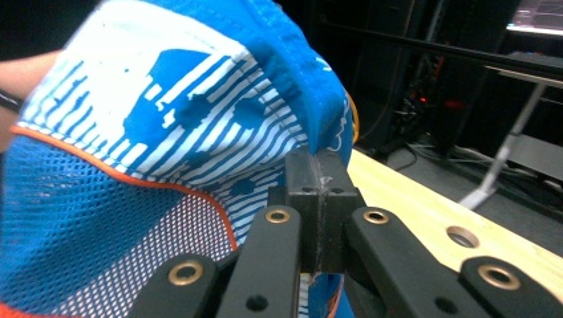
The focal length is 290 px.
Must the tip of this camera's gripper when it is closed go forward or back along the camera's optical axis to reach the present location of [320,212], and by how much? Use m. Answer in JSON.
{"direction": "back", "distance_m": 0.030}

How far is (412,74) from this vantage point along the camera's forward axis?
1.907m

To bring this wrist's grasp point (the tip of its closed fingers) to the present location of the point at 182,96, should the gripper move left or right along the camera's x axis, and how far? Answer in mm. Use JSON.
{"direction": "left", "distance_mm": 47}

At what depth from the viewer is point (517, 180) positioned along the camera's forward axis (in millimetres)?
1736

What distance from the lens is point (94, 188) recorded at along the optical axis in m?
0.111

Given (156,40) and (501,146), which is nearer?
(156,40)

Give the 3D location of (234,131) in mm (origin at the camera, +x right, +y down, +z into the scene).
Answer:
(-17, -10, 108)

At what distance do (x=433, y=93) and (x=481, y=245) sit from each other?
1770 millimetres

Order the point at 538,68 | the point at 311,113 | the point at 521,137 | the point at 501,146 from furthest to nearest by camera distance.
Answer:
the point at 501,146 → the point at 521,137 → the point at 538,68 → the point at 311,113

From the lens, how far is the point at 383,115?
5.170ft

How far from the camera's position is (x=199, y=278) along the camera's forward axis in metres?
0.055

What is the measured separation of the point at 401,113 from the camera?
184.3cm

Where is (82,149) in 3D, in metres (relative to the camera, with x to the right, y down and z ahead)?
(-0.075, -0.004, 0.109)

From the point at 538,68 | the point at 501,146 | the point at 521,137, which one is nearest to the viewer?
the point at 538,68

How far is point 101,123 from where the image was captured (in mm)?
110

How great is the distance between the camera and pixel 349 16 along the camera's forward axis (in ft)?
4.886

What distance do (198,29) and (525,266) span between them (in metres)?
0.546

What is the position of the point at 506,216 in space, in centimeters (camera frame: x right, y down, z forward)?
(116.8, 30.1, 148.2)

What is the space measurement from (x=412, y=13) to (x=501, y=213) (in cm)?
111.4

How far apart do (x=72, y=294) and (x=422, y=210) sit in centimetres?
53.7

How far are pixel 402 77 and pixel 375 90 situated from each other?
14.8 centimetres

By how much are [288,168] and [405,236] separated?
0.042 m

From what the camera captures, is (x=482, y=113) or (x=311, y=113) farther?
(x=482, y=113)

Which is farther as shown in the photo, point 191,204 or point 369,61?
point 369,61

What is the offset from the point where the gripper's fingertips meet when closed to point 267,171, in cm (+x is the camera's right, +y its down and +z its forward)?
(-1.4, -0.1, 0.4)

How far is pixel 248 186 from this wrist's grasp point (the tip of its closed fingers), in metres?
0.024

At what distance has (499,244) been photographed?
46.2 cm
